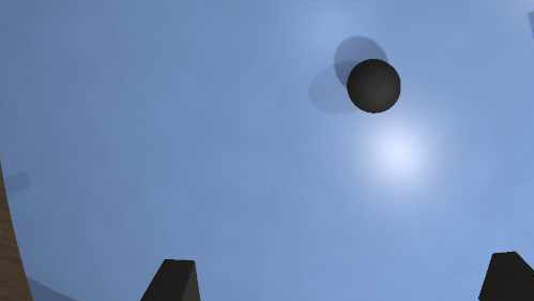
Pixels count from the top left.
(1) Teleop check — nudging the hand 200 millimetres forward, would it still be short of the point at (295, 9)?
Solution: yes
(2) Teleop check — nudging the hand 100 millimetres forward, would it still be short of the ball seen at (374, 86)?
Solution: yes
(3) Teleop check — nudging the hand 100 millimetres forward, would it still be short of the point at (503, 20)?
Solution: yes
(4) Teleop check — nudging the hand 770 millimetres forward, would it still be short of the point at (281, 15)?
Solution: no
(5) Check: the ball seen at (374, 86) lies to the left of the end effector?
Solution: no
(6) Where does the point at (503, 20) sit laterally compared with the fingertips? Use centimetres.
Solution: Just about 23.3 centimetres right.
